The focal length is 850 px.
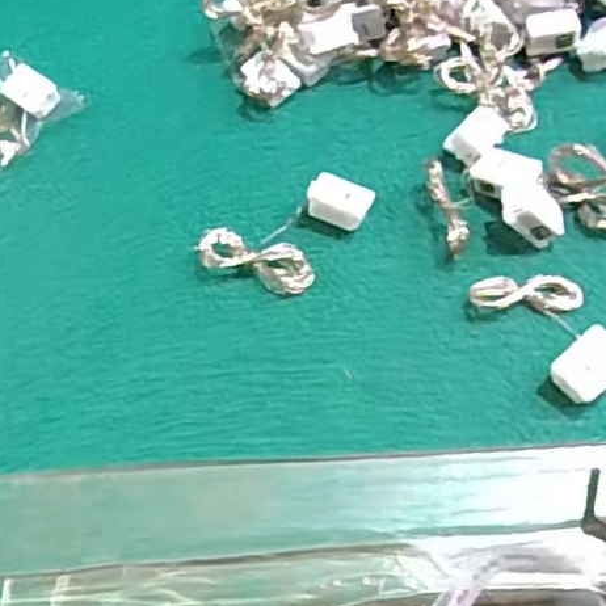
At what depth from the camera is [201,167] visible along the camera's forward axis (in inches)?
16.53

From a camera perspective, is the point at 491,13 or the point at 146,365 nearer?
the point at 146,365

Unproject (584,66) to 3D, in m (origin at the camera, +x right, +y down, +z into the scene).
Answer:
(0.145, -0.122, 0.442)

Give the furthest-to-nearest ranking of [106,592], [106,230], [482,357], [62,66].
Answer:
[62,66], [106,230], [482,357], [106,592]

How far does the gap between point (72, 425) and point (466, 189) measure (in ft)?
0.676

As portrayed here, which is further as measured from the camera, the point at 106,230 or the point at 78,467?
the point at 106,230

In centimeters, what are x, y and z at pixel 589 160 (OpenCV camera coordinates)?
(13.1, -6.5, 39.4)

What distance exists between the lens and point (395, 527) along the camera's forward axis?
1.049 feet

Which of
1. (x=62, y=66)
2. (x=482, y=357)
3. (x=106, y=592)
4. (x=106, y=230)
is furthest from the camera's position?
(x=62, y=66)

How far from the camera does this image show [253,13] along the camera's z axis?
0.430m

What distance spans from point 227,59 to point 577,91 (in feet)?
0.603

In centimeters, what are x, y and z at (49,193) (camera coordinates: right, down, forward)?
(-12.6, -5.4, 41.3)

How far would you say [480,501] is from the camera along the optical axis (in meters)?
0.326

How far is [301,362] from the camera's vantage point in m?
0.359

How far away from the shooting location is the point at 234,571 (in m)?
0.315

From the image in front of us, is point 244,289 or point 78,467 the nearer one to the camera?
point 78,467

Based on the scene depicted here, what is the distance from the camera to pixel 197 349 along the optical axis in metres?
0.364

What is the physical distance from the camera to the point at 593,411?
0.344 metres

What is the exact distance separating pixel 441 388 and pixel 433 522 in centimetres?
5.6

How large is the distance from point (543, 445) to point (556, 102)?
18.6 cm

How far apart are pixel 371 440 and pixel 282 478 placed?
3.8cm

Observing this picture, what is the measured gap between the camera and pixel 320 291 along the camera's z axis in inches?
14.81

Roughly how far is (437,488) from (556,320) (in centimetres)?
9.2
